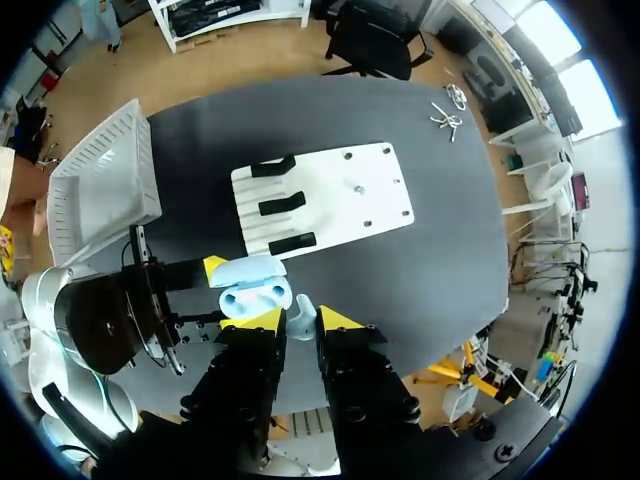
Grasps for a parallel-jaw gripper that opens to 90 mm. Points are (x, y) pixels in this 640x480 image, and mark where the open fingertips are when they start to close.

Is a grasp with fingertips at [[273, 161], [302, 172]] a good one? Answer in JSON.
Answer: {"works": false, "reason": "slips"}

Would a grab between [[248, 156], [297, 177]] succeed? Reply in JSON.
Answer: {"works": false, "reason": "slips"}

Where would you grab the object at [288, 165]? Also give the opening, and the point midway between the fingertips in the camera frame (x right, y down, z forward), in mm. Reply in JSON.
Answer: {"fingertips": [[270, 159], [276, 182]], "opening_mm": 41, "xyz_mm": [-55, -98, 322]}

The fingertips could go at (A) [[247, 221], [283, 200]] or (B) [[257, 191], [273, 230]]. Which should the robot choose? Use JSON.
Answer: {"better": "B", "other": "finger_hits_object"}

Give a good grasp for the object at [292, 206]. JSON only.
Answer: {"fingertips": [[278, 193], [285, 220]]}

